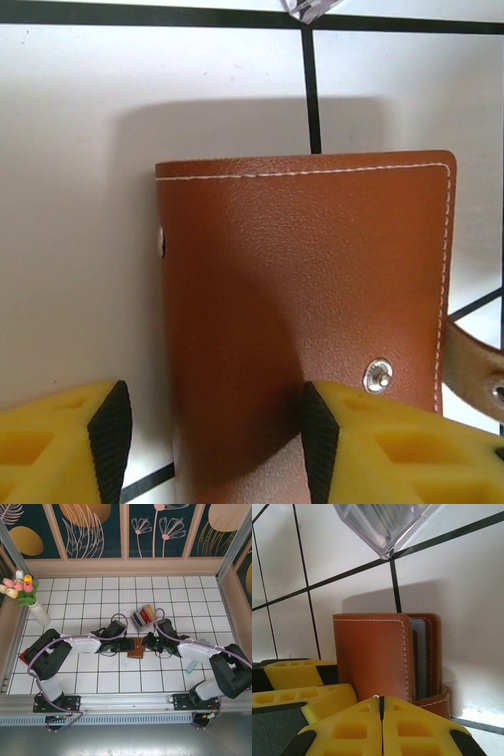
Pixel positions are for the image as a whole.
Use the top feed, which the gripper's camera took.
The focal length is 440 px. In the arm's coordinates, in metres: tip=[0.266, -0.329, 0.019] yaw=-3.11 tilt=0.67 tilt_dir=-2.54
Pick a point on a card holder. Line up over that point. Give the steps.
Card holder: at (299, 261)
Where the gripper would land: (215, 400)
Gap right in the image: about 0.014 m
Gap up in the image: about 0.031 m
Image right, in the arm's axes = (cos(yaw), sin(yaw)) = (cos(-3.11), sin(-3.11)) = (-1.000, -0.032)
Image up, in the arm's axes = (-sin(yaw), cos(yaw)) = (0.032, -1.000)
Move = gap right * image right + gap up * image up = 0.014 * (-1.000, -0.032) + 0.031 * (0.032, -1.000) = (-0.013, -0.031) m
New position = tip + move = (0.266, -0.329) + (-0.013, -0.031) = (0.253, -0.360) m
Distance to move = sqrt((-0.013)^2 + (-0.031)^2) = 0.034 m
Already lined up (within 0.02 m)? 0.034 >= 0.02, so no
